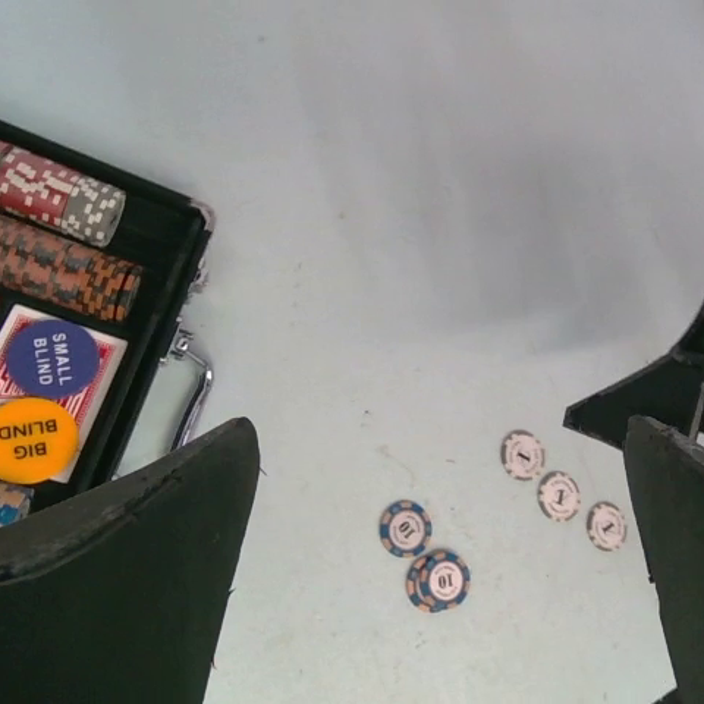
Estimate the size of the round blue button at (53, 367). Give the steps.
Physical size ≈ 4.6 cm
Edges: (53, 320), (53, 398)
Apparent size = 398 - 320 = 78 px
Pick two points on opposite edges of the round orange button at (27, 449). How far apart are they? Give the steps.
Physical size ≈ 4.8 cm
Edges: (27, 398), (27, 483)
Apparent size = 483 - 398 = 85 px
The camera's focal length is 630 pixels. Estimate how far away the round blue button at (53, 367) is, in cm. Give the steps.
Distance from the camera = focal length * physical size / apparent size = 630 * 4.6 / 78 = 37.2 cm
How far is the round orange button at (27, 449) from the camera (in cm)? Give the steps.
Distance from the camera = focal length * physical size / apparent size = 630 * 4.8 / 85 = 35.6 cm
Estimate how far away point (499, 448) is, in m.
0.517
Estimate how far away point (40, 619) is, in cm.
7.0
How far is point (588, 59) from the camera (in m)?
0.681
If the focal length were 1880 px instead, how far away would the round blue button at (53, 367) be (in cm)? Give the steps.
Distance from the camera = focal length * physical size / apparent size = 1880 * 4.6 / 78 = 110.9 cm
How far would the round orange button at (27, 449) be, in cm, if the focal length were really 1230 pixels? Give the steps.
Distance from the camera = focal length * physical size / apparent size = 1230 * 4.8 / 85 = 69.5 cm
